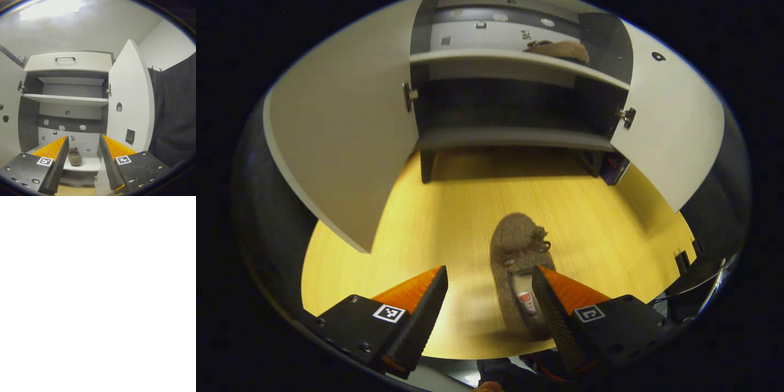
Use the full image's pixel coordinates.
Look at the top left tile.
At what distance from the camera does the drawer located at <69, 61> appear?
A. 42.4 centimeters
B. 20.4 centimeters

A

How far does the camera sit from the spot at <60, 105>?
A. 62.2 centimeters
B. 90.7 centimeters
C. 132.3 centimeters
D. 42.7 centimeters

A

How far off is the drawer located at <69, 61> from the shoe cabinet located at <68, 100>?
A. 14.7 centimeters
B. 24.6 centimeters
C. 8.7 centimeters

B

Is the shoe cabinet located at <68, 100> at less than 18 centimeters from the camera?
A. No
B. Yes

A

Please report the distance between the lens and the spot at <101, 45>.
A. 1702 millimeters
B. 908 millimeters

A

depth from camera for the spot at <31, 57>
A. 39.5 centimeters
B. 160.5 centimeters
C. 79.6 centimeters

A

